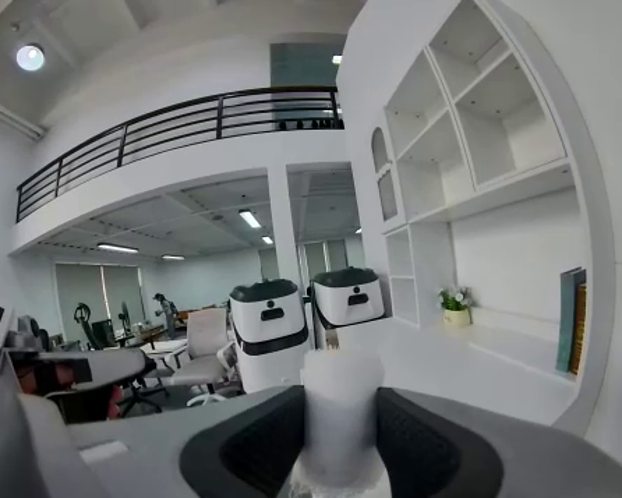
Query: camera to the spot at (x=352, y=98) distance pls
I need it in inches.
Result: 81.7 inches
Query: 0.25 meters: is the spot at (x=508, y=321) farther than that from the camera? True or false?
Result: true
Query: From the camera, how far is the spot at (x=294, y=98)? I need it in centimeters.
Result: 265.1 centimeters
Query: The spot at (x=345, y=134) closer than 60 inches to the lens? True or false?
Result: false
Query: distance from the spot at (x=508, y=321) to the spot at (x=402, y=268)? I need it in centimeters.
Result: 63.1 centimeters
